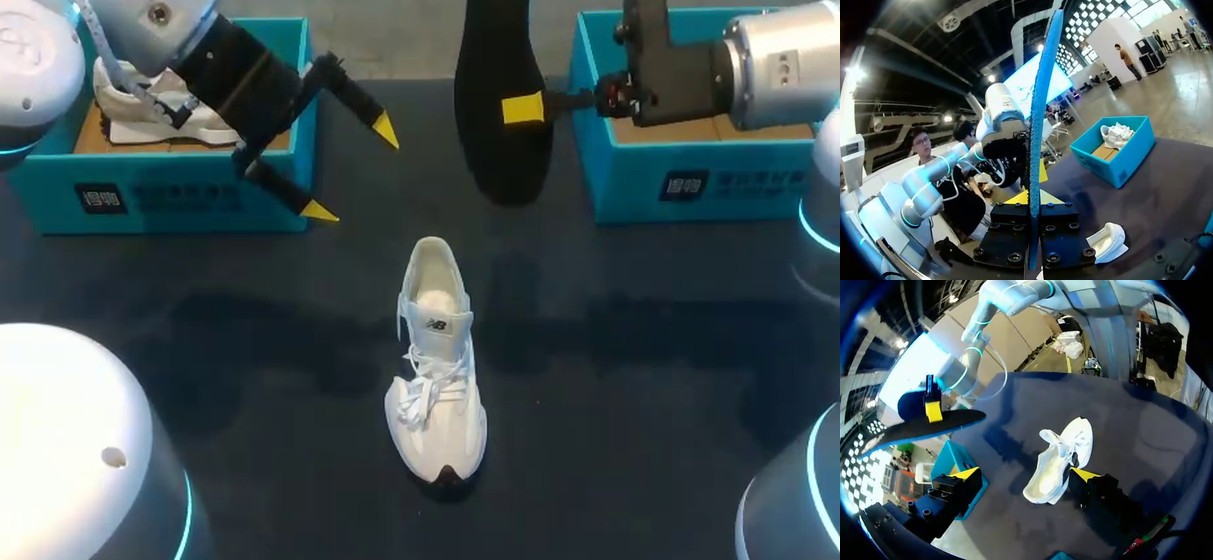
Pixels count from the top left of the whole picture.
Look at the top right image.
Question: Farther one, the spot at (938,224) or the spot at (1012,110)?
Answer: the spot at (938,224)

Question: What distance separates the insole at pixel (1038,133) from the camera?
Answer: 0.073 metres

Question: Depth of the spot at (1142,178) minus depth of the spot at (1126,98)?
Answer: -2.573 metres

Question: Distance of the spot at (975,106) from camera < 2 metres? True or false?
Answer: false

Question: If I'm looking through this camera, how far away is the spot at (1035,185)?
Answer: 0.077 metres

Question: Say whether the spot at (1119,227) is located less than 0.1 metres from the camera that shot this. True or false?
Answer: false

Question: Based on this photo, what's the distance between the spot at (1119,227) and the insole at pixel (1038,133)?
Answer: 0.326 metres

